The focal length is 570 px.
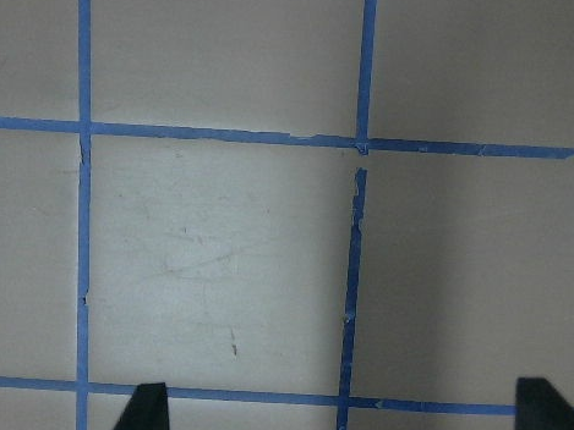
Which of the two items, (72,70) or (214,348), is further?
(214,348)

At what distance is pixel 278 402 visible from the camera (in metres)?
0.532

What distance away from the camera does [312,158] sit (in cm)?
48.9

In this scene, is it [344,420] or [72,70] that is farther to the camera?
[344,420]

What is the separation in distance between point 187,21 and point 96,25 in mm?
77

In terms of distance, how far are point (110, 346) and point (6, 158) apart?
0.190 metres

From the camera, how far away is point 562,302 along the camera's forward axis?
510mm

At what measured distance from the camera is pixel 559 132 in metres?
0.482

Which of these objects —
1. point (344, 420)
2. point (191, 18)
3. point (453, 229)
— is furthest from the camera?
point (344, 420)

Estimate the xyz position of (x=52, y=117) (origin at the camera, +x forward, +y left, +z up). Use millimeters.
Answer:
(485, 201, 83)

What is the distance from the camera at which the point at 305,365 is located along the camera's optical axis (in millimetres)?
525

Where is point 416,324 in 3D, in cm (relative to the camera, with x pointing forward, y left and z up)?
(51.6, -11.7, -9.9)

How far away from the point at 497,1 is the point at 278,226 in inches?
10.41

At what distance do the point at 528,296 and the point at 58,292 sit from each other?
42.1cm

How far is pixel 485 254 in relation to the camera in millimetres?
503

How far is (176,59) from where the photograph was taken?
18.67 inches

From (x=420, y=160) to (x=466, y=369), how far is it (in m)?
0.198

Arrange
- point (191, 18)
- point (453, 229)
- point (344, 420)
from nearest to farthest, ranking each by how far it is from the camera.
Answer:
1. point (191, 18)
2. point (453, 229)
3. point (344, 420)

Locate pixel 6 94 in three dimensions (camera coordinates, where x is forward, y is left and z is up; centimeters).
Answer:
(48.2, 23.9, 10.3)

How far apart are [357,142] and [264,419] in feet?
0.885

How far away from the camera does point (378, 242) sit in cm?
50.2

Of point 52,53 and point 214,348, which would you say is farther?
point 214,348

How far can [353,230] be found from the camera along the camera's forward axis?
19.69 inches
